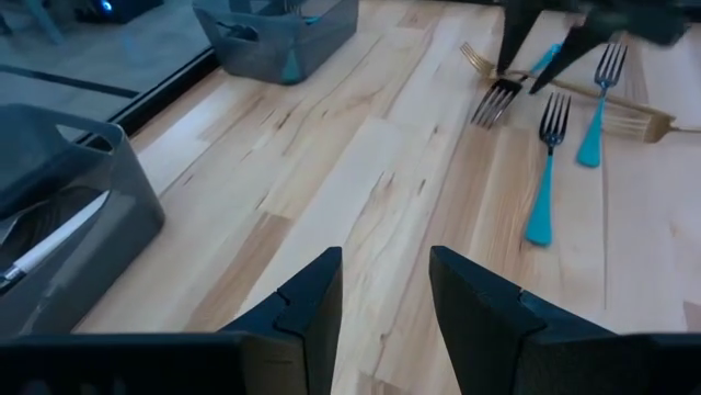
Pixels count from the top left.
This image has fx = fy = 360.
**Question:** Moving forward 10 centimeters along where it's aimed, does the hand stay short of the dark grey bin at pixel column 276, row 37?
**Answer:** yes

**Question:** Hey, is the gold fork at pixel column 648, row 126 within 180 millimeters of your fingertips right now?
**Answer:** no

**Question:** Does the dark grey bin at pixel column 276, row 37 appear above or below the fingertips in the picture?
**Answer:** In the picture, the dark grey bin at pixel column 276, row 37 is above the fingertips.

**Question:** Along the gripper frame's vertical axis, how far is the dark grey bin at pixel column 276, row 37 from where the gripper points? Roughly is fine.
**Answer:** The up/down move of the end effector in its own frame that lines it up with the dark grey bin at pixel column 276, row 37 is 0.09 meters up.

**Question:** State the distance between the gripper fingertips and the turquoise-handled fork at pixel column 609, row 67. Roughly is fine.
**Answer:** Around 0.43 meters to the turquoise-handled fork at pixel column 609, row 67.

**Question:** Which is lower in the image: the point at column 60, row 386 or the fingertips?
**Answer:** The point at column 60, row 386 is lower in the image.

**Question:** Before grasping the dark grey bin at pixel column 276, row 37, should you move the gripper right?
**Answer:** no

